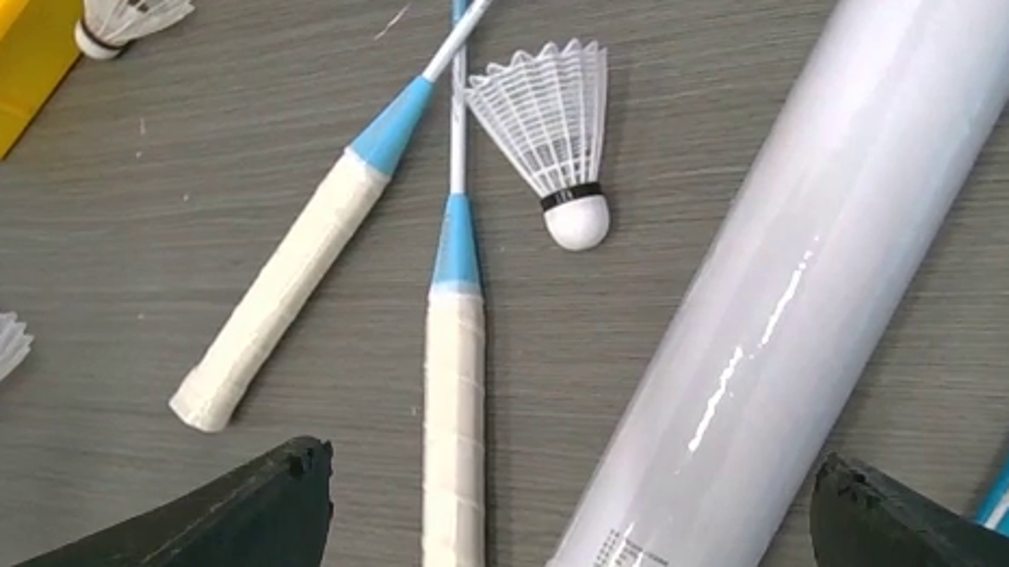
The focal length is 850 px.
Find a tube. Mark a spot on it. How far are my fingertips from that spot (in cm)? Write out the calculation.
Where the fingertips would meet: pixel (565, 471), depth ≈ 14.9 cm
Tube: pixel (947, 7), depth ≈ 26.2 cm
Forward = object depth - fingertip depth = 26.2 - 14.9 = 11.3 cm
Right of the fingertips ≈ 11.7 cm
Down from the fingertips ≈ -13.1 cm
Total distance = √(forward² + right² + down²) = √(11.3² + 11.7² + (-13.1)²) = 20.9 cm
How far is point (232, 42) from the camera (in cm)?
48.3
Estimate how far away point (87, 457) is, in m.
0.488
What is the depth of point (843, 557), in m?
0.132
